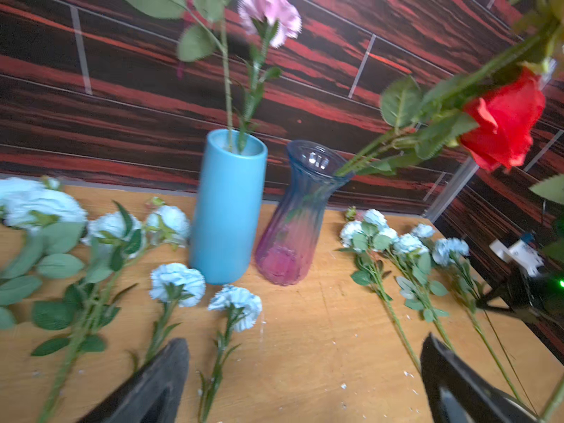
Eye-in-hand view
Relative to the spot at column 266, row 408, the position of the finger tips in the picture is higher.
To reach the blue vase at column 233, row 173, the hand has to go left.
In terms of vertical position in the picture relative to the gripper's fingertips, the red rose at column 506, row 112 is further up.
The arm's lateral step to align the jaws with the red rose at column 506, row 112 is 15.3 cm to the right.
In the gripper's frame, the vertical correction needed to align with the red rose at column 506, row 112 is 7.2 cm up.
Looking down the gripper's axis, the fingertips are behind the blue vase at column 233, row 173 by 20.5 cm.
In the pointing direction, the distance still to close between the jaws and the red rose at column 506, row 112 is 12.6 cm.
